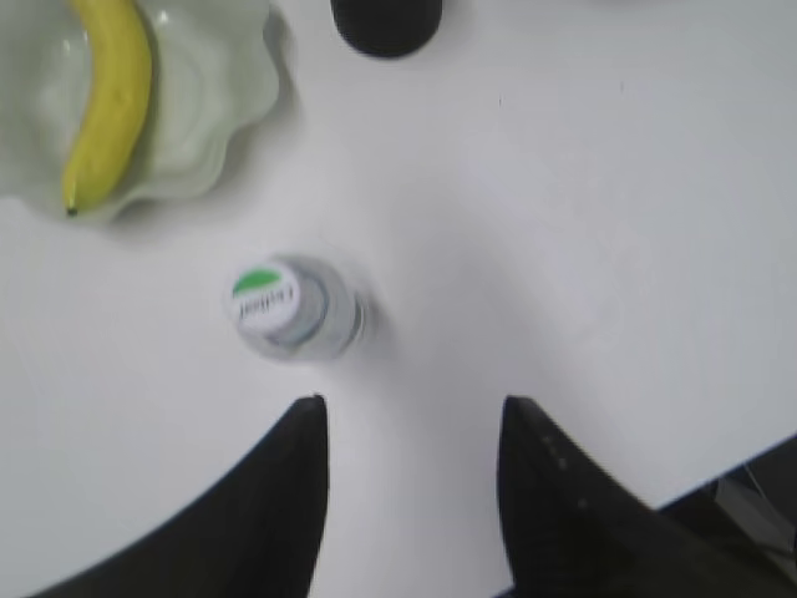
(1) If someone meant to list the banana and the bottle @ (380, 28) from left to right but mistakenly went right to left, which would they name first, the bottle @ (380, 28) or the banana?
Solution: the bottle
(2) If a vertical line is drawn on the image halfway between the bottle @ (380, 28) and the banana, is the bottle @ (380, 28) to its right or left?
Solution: right
